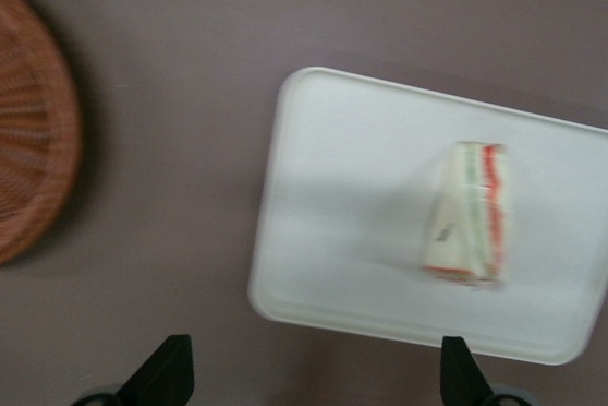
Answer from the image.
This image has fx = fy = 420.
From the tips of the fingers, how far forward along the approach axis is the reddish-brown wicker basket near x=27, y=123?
~25.4 cm.
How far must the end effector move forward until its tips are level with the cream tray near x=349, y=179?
~27.4 cm.
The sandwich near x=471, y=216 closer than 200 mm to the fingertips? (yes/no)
No.
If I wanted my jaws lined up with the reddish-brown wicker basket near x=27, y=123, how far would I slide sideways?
Left 29.3 cm.
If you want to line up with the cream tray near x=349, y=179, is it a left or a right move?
Right.
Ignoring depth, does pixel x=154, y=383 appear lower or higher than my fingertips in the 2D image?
Lower.
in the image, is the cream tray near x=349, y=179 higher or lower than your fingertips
Higher.
